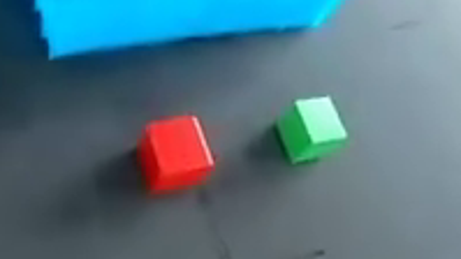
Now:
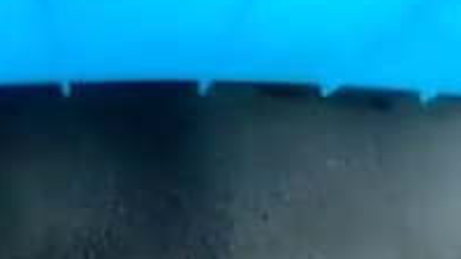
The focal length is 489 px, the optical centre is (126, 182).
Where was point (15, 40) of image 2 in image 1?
[100, 26]
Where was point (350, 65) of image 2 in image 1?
[209, 22]
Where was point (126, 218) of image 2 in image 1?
[143, 91]
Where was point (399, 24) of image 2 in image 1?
out of view
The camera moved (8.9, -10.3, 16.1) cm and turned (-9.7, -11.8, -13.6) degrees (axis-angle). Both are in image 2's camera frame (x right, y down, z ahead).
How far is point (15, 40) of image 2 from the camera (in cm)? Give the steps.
Same point in image 1: (100, 26)
Lens distortion: too large to triangulate
Depth by eye ≈ 9.2 cm
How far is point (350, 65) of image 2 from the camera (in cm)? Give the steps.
Same point in image 1: (209, 22)
Lens distortion: too large to triangulate
Depth by eye ≈ 10.5 cm
